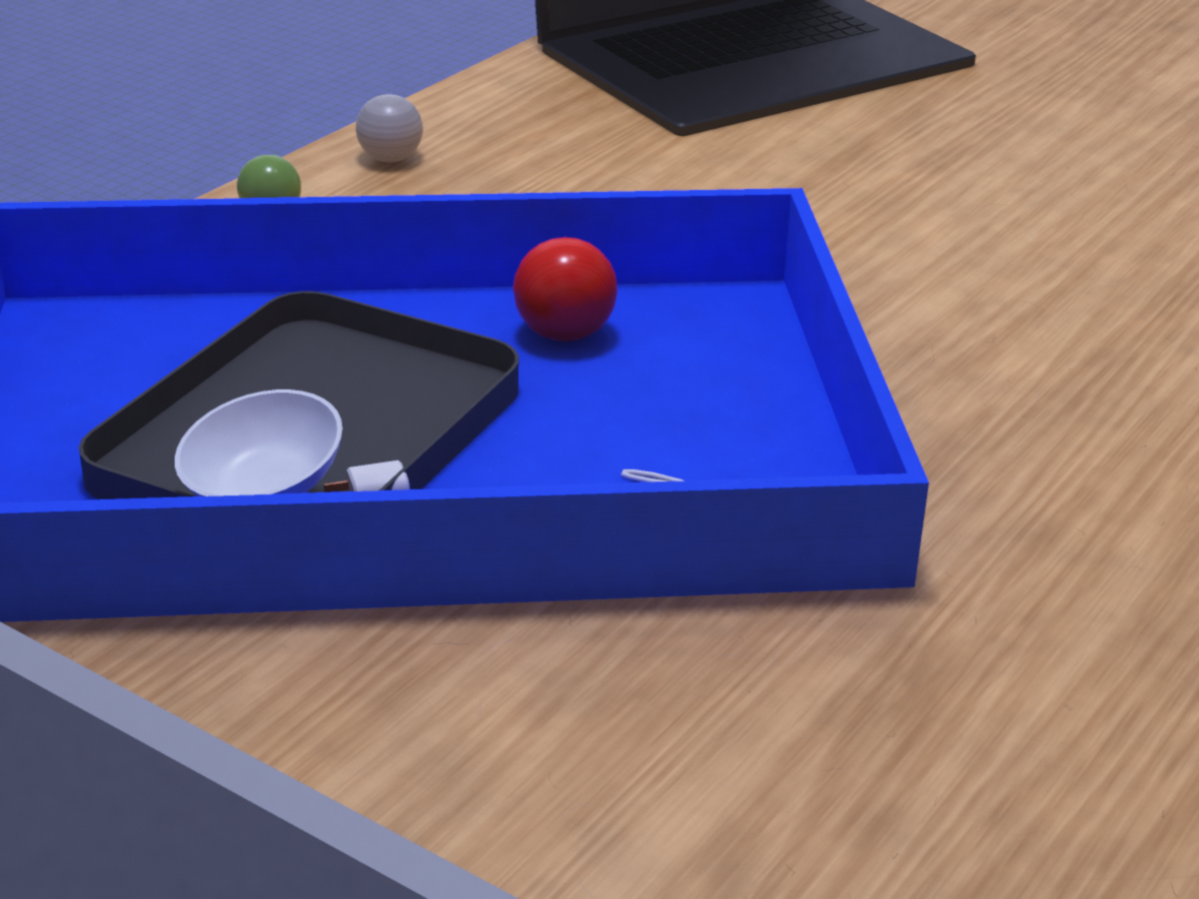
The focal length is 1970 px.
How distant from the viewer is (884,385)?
1229 millimetres

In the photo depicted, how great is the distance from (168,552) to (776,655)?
1.145ft

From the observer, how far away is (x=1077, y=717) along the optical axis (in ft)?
3.54

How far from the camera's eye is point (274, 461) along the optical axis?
1212 mm

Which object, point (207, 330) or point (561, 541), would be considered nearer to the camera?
point (561, 541)

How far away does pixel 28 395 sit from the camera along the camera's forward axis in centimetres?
133.1

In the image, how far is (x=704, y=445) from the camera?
51.14 inches

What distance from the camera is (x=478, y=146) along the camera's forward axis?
1.70m

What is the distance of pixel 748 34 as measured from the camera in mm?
1913

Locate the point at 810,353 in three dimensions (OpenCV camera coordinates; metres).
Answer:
(0.151, -0.069, 1.406)

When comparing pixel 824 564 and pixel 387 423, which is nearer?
pixel 824 564

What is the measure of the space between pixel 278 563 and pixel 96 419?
25.3cm

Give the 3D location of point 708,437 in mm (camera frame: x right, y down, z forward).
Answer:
(73, -8, 1308)

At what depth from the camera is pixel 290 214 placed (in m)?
1.43

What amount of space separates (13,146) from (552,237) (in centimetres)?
256.0

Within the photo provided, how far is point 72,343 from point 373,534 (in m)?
0.39

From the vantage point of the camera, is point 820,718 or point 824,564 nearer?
point 820,718

